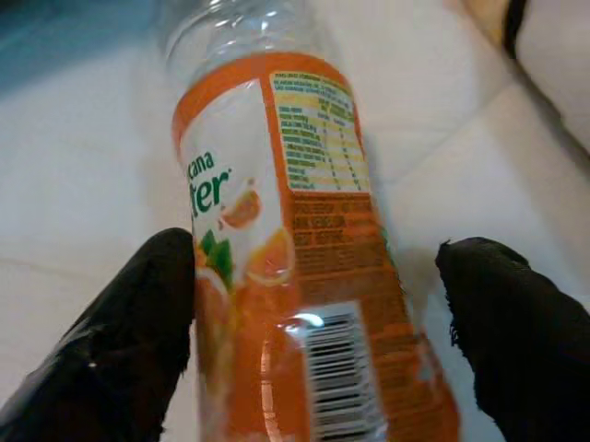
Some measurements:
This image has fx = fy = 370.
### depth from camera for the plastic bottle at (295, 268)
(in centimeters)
7 centimeters

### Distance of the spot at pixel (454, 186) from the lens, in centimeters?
13 centimeters

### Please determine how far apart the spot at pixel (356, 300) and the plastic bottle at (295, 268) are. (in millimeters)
14 millimeters

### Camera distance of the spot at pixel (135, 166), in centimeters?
13 centimeters

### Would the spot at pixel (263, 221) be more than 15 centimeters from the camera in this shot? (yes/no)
no

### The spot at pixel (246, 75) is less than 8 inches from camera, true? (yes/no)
yes

